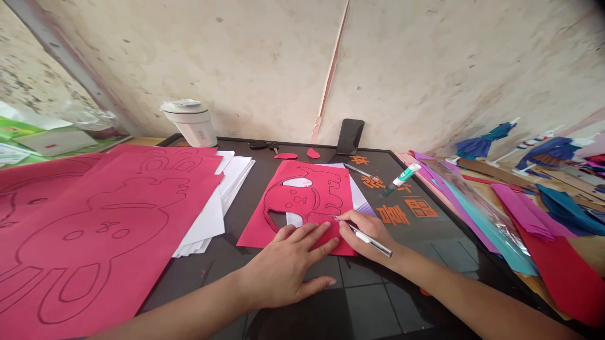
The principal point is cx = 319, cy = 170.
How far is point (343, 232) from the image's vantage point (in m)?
0.25

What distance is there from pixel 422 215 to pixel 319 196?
0.26 meters

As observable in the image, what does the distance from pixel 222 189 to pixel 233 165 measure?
9.9cm

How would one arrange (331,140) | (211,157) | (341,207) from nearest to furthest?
(341,207)
(211,157)
(331,140)

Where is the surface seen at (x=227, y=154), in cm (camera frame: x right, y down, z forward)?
(-26.8, -6.1, 42.9)

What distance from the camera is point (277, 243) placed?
23.4 cm

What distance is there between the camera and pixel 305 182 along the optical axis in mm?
389

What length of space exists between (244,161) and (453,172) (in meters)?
0.73

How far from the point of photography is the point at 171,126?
458mm

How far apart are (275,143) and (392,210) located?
45.0 cm

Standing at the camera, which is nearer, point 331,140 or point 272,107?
point 272,107

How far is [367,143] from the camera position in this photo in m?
0.58

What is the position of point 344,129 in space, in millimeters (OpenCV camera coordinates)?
(83, -182, 499)

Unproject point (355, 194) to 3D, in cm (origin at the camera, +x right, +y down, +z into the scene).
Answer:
(9.3, 8.4, 38.1)

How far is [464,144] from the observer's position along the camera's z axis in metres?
0.61

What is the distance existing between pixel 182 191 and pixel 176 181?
4.4 centimetres

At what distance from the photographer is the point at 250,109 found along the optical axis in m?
0.44

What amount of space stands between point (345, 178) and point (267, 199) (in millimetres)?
222

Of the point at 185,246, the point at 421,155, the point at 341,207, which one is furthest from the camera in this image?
the point at 421,155

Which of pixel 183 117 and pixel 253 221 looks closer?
pixel 253 221

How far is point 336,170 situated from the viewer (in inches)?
17.67

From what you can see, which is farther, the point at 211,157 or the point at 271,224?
the point at 211,157

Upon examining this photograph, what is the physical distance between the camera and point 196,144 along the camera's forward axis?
0.43m
